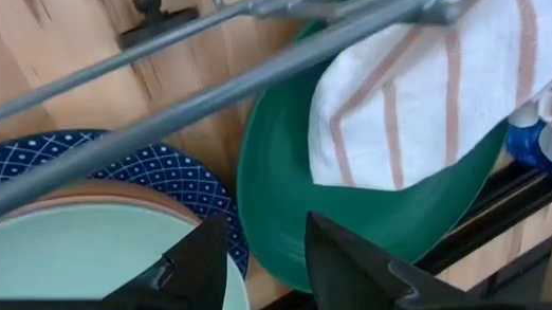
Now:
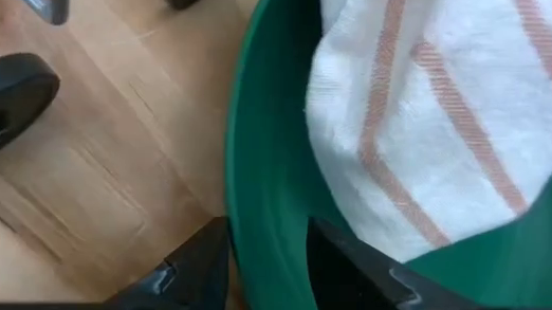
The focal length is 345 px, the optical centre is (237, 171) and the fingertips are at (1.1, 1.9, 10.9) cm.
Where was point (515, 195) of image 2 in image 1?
[400, 179]
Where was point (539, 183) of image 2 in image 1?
[416, 180]
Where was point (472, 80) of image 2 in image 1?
[406, 113]
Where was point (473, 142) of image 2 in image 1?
[391, 143]
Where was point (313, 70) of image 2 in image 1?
[334, 62]
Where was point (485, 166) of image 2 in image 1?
[392, 157]
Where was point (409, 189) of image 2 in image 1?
[347, 149]
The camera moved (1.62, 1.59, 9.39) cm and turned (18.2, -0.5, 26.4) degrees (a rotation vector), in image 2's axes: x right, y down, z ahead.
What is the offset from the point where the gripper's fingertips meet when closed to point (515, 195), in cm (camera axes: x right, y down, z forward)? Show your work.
Same point in image 1: (400, 179)
Lens distortion: small
Corrected for the turn = (400, 179) rotated by (-18.2, 0.5, -26.4) degrees = (419, 211)
Parallax in x = 419 - 515 = -96 px
Pixels from centre = 419 - 237 = 182 px
Depth = (focal length * move right - pixels from centre * move ahead) / parallax = (345 * 1.62 - 182 * 9.39) / (-96) = (558.9 - 1708.98) / (-96) = -1150.08 / (-96) = 12.0 cm
Right of the camera = (x - centre x) * depth / focal length = (515 - 237) * 12.0 / 345 = 9.7 cm
Down from the camera = (y - centre y) * depth / focal length = (195 - 171) * 12.0 / 345 = 0.8 cm
From the fingertips = (right, down, depth) - fingertips = (9.7, 0.8, 12.0) - (1.1, 1.9, 10.9) = (8.6, -1.1, 1.1) cm
Is that point where the fingertips would close? no
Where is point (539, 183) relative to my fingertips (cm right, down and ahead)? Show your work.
Same point in image 1: (416, 180)
Lens distortion: small
Corrected for the turn = (416, 180) rotated by (-18.2, 0.5, -26.4) degrees = (434, 204)
Parallax in x = 434 - 539 = -105 px
Pixels from centre = 434 - 237 = 197 px
Depth = (focal length * move right - pixels from centre * move ahead) / parallax = (345 * 1.62 - 197 * 9.39) / (-105) = (558.9 - 1849.83) / (-105) = -1290.93 / (-105) = 12.3 cm
Right of the camera ~ 11.0 cm
Down from the camera ~ 0.4 cm
From the fingertips = (right, down, depth) - fingertips = (11.0, 0.4, 12.3) - (1.1, 1.9, 10.9) = (9.9, -1.5, 1.4) cm
Is that point where the fingertips would close? no
